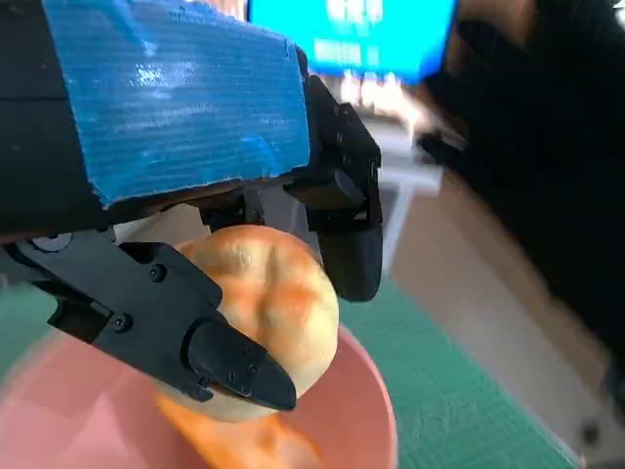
Query: Find the depth of the point at (75,380).
a. 0.75 m
b. 0.21 m
c. 0.39 m
Result: b
Query: Measure the point at (441,20) to the point at (447,454), straight line.
a. 1.84 m
b. 3.15 m
c. 1.08 m
d. 5.40 m
Result: c
Query: The point at (350,62) and the point at (32,413): distance?
a. 1.05 m
b. 0.51 m
c. 0.12 m
d. 0.24 m
Result: a
Query: What distance separates the point at (32,413) from the camera?
a. 0.48 m
b. 0.11 m
c. 0.18 m
d. 0.29 m
Result: c
Query: How much extra depth does the point at (350,62) have over the point at (447,454)?
a. 0.75 m
b. 0.35 m
c. 0.16 m
d. 0.07 m
Result: a
Query: I'd like the distance from the camera to the point at (441,20).
a. 1.02 m
b. 0.68 m
Result: a
